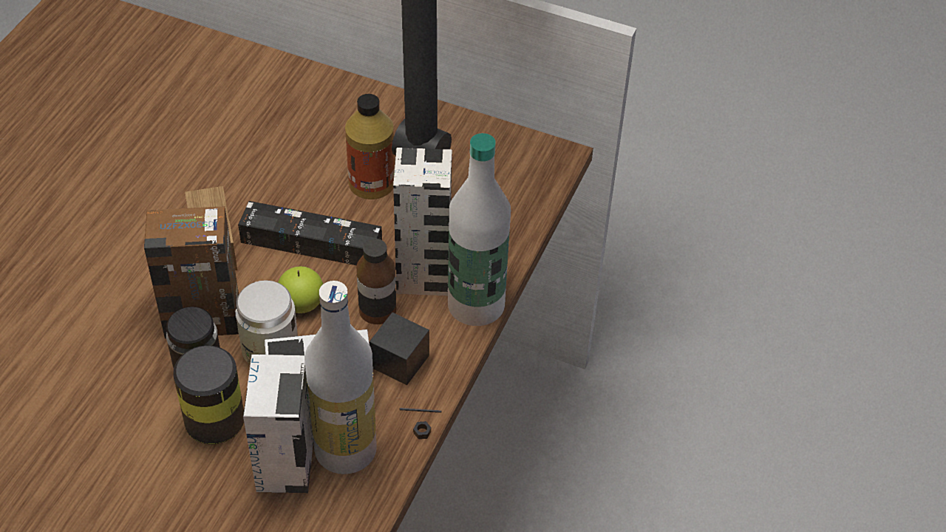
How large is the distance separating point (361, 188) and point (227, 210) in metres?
0.20

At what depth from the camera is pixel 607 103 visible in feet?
7.10

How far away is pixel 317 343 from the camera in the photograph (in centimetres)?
157.7

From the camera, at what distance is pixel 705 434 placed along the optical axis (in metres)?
2.58

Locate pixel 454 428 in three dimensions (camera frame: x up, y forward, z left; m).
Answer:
(-0.293, 2.573, 0.034)

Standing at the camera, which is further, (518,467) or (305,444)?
(518,467)

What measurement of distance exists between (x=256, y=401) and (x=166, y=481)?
0.20 metres

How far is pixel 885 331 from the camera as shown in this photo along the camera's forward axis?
107.96 inches

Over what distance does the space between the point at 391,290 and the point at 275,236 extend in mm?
201

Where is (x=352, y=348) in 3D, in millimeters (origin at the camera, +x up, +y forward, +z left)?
(-91, 1575, 132)

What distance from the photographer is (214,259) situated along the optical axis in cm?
174.4

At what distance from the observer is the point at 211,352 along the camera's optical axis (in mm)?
1704

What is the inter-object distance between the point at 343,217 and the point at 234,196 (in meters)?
0.16

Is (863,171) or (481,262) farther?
(863,171)

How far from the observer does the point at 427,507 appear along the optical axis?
97.14 inches

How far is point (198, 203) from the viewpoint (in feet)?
6.34

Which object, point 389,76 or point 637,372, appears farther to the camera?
point 637,372
